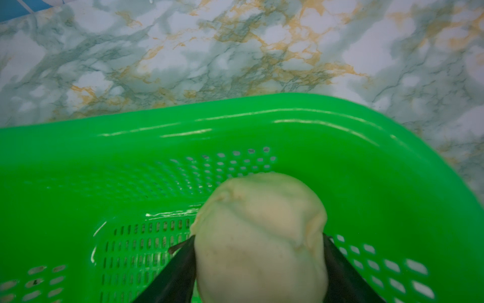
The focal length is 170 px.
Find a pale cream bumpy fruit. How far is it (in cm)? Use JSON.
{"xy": [254, 262], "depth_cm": 7.2}
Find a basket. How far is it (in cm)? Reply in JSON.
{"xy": [108, 183], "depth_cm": 10.2}
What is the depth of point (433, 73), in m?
0.17
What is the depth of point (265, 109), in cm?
7.0
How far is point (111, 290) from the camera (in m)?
0.14
